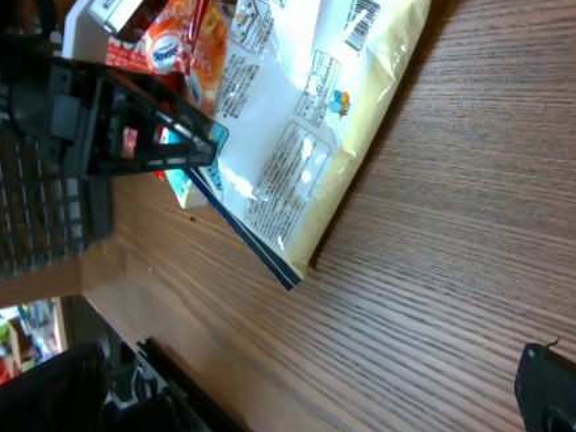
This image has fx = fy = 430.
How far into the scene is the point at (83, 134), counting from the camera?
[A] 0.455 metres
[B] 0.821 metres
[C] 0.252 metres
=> [C]
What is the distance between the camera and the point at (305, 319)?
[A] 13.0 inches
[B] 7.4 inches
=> [A]
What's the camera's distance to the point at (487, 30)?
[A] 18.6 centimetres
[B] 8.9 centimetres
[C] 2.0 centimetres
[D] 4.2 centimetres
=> [A]
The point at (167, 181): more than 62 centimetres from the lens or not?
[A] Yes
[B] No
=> [B]
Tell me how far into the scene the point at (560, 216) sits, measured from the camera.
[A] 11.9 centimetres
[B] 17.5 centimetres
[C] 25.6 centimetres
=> [B]
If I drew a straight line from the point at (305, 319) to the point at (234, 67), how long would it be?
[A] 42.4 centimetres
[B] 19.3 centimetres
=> [B]
